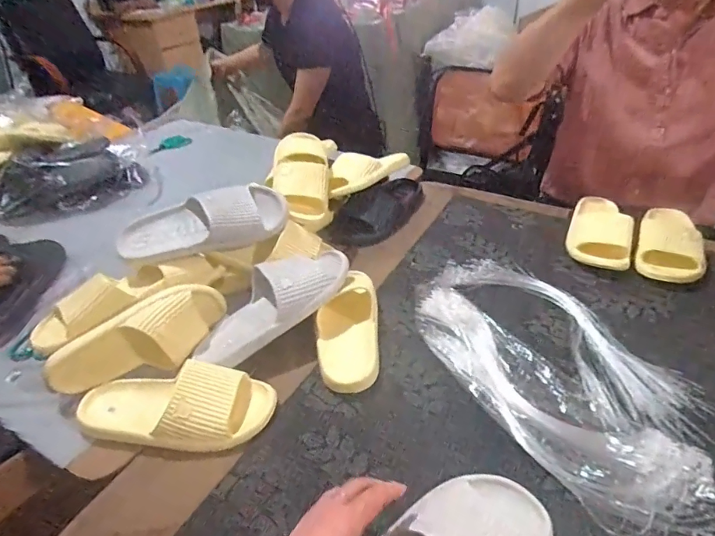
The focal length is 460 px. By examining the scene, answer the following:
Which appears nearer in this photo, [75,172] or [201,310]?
[201,310]

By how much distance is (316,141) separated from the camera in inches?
37.85

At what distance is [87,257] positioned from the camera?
42.78 inches

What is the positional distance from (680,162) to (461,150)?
154.9cm

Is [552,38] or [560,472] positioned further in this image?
[552,38]

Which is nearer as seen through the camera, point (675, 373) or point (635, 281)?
point (675, 373)

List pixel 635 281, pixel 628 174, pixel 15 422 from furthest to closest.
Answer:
1. pixel 628 174
2. pixel 635 281
3. pixel 15 422

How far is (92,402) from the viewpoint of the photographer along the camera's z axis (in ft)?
2.013

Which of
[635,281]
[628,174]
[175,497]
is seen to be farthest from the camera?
[628,174]

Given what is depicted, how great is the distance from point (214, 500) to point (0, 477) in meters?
0.316

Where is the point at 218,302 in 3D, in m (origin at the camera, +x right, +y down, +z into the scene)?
(-0.218, 0.055, 0.723)

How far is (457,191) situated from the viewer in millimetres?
1043

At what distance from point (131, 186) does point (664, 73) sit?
1195 millimetres

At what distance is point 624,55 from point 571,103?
125mm

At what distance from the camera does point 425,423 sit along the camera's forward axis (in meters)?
0.590

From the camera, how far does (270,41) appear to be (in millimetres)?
1514

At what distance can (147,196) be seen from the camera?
3.773 ft

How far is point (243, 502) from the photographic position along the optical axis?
52.0 cm

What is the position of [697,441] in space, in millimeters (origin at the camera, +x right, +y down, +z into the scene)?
(411, 209, 555)

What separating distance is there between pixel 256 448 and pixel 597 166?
35.26 inches

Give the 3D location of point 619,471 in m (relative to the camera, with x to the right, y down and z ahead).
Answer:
(0.298, 0.231, 0.522)

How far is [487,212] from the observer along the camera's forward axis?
0.975m

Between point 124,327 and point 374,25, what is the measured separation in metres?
1.906
